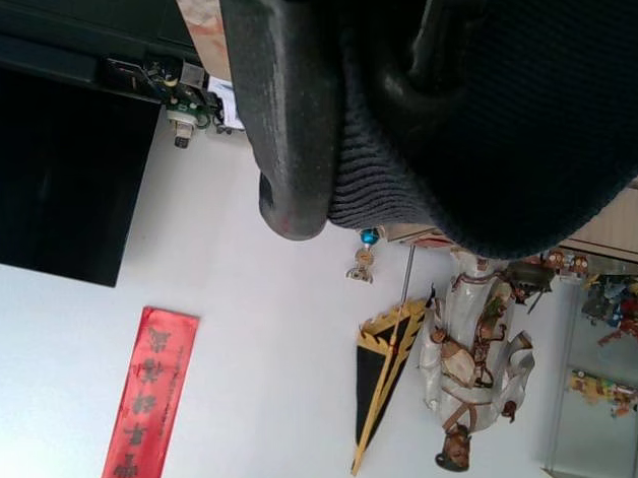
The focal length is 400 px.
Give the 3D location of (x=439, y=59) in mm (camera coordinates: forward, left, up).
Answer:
(76, -23, 34)

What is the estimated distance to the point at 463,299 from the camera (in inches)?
47.82

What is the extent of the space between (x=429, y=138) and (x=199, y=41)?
626mm

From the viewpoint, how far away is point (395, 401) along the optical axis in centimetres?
140.6

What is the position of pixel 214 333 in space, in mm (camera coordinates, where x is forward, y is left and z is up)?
(1379, 358, -325)

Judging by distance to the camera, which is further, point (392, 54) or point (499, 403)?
point (499, 403)

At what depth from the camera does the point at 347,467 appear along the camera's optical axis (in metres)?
1.36

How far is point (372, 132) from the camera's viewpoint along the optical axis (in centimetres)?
7.9

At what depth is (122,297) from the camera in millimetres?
1372

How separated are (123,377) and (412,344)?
3.289ft

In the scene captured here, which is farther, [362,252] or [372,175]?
[362,252]

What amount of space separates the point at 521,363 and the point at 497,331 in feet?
0.39

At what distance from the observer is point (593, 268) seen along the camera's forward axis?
0.97m

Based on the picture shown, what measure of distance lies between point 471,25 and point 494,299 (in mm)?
1248

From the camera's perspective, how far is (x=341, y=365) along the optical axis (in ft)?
4.56

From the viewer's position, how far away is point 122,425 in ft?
4.35

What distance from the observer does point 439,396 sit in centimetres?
130.2

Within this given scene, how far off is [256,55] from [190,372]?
1.44 m

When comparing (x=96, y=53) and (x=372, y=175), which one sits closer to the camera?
(x=372, y=175)

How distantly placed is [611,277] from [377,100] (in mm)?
1634

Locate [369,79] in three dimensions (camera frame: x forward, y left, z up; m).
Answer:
(0.074, -0.009, 0.029)
